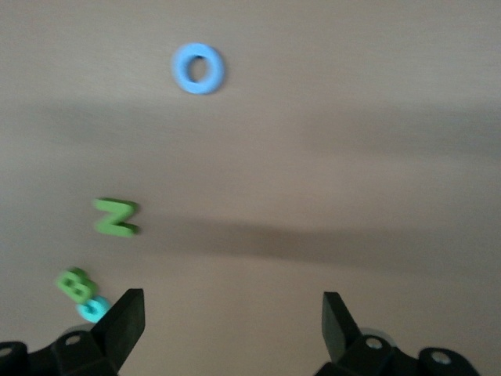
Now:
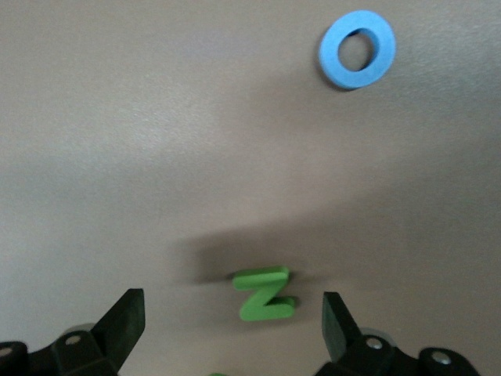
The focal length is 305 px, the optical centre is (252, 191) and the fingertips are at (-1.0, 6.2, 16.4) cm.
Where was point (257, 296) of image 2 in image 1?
[109, 217]
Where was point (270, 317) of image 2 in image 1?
[115, 234]
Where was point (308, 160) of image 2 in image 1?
[159, 132]
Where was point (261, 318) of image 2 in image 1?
[109, 233]
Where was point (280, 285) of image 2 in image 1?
[127, 214]
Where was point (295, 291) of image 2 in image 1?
[138, 221]
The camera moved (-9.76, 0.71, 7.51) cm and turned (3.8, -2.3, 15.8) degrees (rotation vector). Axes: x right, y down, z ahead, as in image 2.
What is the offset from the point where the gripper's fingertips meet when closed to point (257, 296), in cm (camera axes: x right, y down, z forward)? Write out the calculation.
Match in image 1: (109, 217)
Lens distortion: small
Without the rotation = (109, 217) rotated by (-3.8, 2.3, -15.8) degrees = (137, 273)
Parallax in x = 137 - 257 = -120 px
Pixels from centre = 137 - 252 = -115 px
Depth = (focal length * move right - pixels from centre * move ahead) / parallax = (305 * (-9.76) - (-115) * 7.51) / (-120) = (-2976.8 - (-863.65)) / (-120) = -2113.15 / (-120) = 17.6 cm
Right of the camera = (x - centre x) * depth / focal length = (257 - 252) * 17.6 / 305 = 0.3 cm
Down from the camera = (y - centre y) * depth / focal length = (296 - 191) * 17.6 / 305 = 6.1 cm
Offset = (right, down, depth) - fingertips = (0.3, 6.1, 17.6) - (-1.0, 6.2, 16.4) = (1.3, -0.1, 1.2) cm
Between the fingers? maybe
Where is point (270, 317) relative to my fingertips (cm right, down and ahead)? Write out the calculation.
Match in image 1: (115, 234)
Lens distortion: small
Without the rotation = (115, 234) rotated by (-3.8, 2.3, -15.8) degrees = (147, 288)
Parallax in x = 147 - 270 = -123 px
Pixels from centre = 147 - 252 = -105 px
Depth = (focal length * move right - pixels from centre * move ahead) / parallax = (305 * (-9.76) - (-105) * 7.51) / (-123) = (-2976.8 - (-788.55)) / (-123) = -2188.25 / (-123) = 17.8 cm
Right of the camera = (x - centre x) * depth / focal length = (270 - 252) * 17.8 / 305 = 1.1 cm
Down from the camera = (y - centre y) * depth / focal length = (317 - 191) * 17.8 / 305 = 7.4 cm
Offset = (right, down, depth) - fingertips = (1.1, 7.4, 17.8) - (-1.0, 6.2, 16.4) = (2.1, 1.2, 1.4) cm
Between the fingers? maybe
